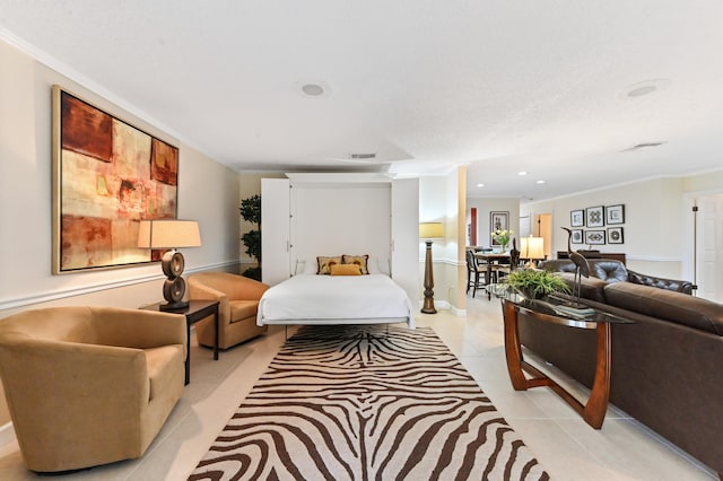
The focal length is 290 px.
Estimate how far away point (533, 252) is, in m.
3.285
